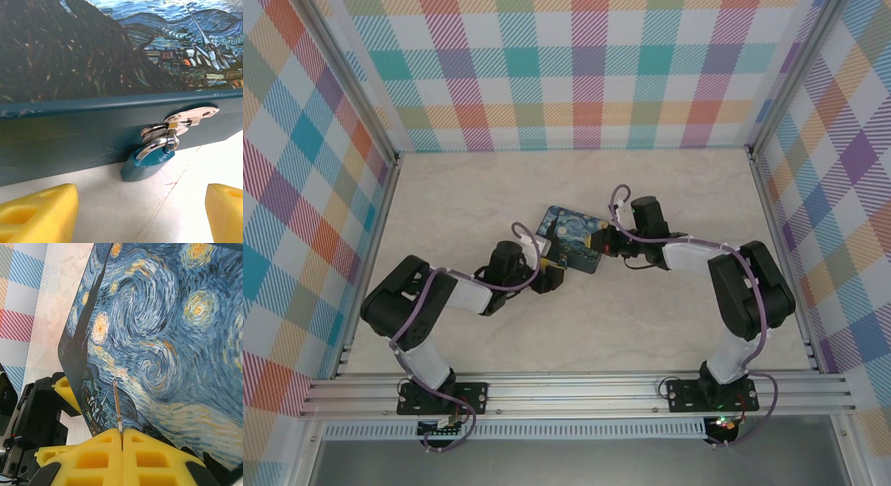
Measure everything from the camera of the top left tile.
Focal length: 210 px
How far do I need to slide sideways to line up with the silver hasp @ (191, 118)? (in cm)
right 1.8 cm
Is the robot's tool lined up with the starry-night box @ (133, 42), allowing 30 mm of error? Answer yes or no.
no
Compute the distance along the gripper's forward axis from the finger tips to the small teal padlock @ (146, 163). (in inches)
approx. 0.4 in
